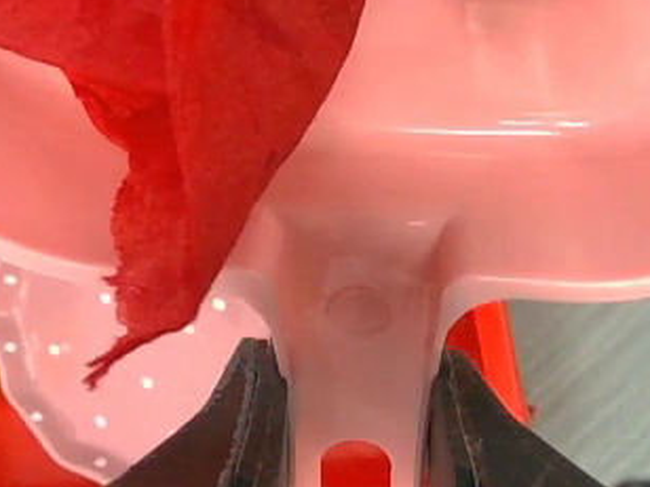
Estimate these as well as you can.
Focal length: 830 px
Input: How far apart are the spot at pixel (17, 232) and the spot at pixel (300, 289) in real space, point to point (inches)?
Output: 1.6 inches.
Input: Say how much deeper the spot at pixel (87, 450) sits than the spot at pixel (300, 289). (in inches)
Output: 14.7 inches.
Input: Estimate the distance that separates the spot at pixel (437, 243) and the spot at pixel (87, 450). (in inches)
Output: 16.8 inches.
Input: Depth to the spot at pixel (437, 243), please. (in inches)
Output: 4.8 inches.
